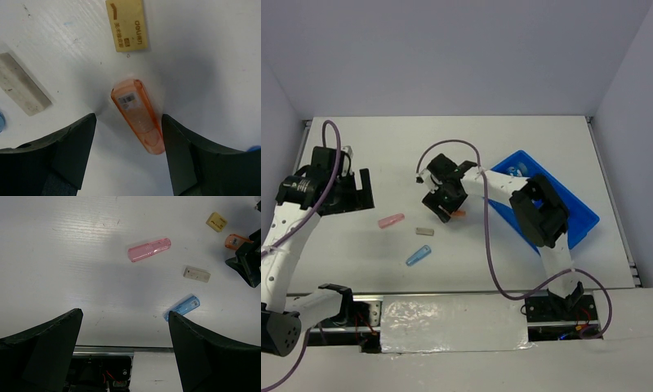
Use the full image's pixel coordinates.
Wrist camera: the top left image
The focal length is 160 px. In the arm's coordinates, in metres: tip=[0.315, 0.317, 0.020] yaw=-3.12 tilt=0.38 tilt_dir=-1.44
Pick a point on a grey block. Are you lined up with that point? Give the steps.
Grey block: at (22, 94)
Going straight down, the gripper lands at: (127, 117)
Gap right in the image ~ -0.087 m
Gap up in the image ~ 0.027 m
Image right, in the arm's axes = (cos(yaw), sin(yaw)) = (cos(-3.12), sin(-3.12)) = (-1.000, -0.022)
Image up, in the arm's axes = (-sin(yaw), cos(yaw)) = (0.022, -1.000)
Move = gap right * image right + gap up * image up = -0.087 * (-1.000, -0.022) + 0.027 * (0.022, -1.000) = (0.088, -0.025) m
New position = tip + move = (0.315, 0.317) + (0.088, -0.025) = (0.403, 0.292) m
Distance to move = sqrt(0.088**2 + (-0.025)**2) = 0.091 m
Lined up (within 0.02 m)? 0.091 >= 0.02, so no
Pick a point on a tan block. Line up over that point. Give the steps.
Tan block: at (125, 26)
Going straight down, the gripper lands at: (127, 117)
Gap right in the image ~ 0.001 m
Gap up in the image ~ 0.079 m
Image right, in the arm's axes = (cos(yaw), sin(yaw)) = (cos(-3.12), sin(-3.12)) = (-1.000, -0.022)
Image up, in the arm's axes = (-sin(yaw), cos(yaw)) = (0.022, -1.000)
Move = gap right * image right + gap up * image up = 0.001 * (-1.000, -0.022) + 0.079 * (0.022, -1.000) = (0.001, -0.079) m
New position = tip + move = (0.315, 0.317) + (0.001, -0.079) = (0.316, 0.238) m
Distance to move = sqrt(0.001**2 + (-0.079)**2) = 0.079 m
Lined up already (within 0.02 m)? 0.079 >= 0.02, so no
